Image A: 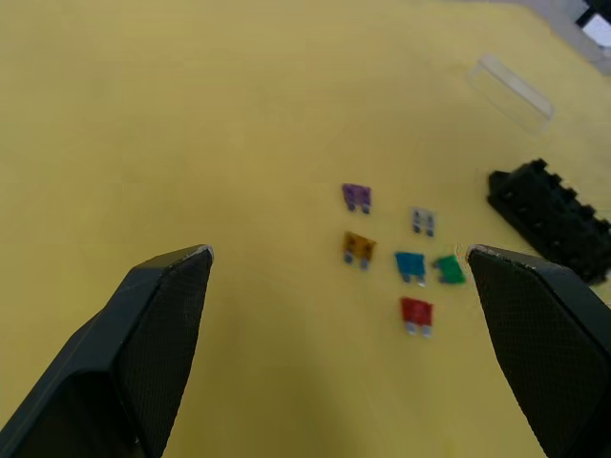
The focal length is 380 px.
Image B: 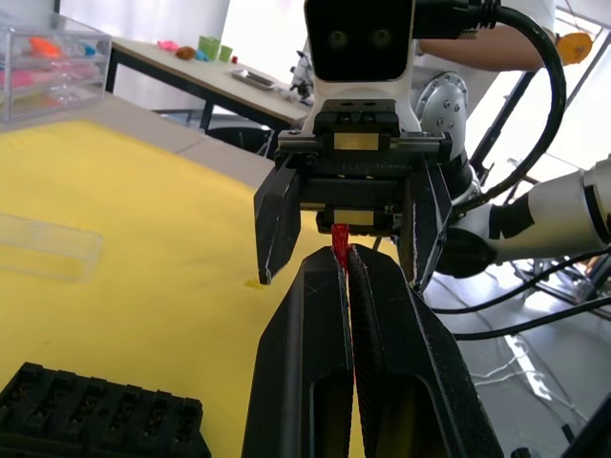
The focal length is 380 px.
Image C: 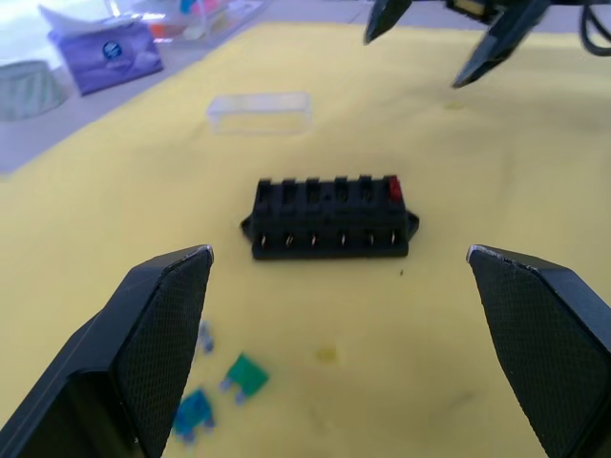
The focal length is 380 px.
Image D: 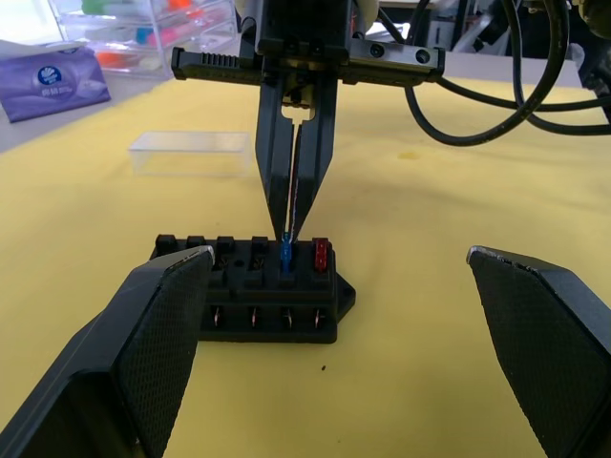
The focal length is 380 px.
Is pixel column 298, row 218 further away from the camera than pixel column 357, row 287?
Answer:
nope
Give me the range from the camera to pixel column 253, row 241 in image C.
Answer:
The scene depth at pixel column 253, row 241 in image C is 226 millimeters.
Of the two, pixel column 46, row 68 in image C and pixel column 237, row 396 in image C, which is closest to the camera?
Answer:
Of the two, pixel column 46, row 68 in image C and pixel column 237, row 396 in image C, the one nearest the camera is pixel column 237, row 396 in image C.
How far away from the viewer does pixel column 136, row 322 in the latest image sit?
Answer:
Seen from the camera, pixel column 136, row 322 in the latest image lies at a depth of 62 millimeters.
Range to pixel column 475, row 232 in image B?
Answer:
Relative to the camera, pixel column 475, row 232 in image B sits at a depth of 338 millimeters.
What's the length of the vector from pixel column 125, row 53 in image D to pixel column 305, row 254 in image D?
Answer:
The distance separating pixel column 125, row 53 in image D and pixel column 305, row 254 in image D is roughly 559 millimeters.
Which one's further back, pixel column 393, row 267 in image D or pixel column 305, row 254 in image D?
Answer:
Between pixel column 393, row 267 in image D and pixel column 305, row 254 in image D, the more distant from the lens is pixel column 393, row 267 in image D.
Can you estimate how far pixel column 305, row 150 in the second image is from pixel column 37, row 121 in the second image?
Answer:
Between pixel column 37, row 121 in the second image and pixel column 305, row 150 in the second image, the distance is 543 millimeters.
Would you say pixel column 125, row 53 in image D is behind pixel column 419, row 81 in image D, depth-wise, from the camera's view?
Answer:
yep
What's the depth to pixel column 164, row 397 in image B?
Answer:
The depth of pixel column 164, row 397 in image B is 192 millimeters.
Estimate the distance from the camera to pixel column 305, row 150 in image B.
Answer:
The camera is separated from pixel column 305, row 150 in image B by 166 millimeters.
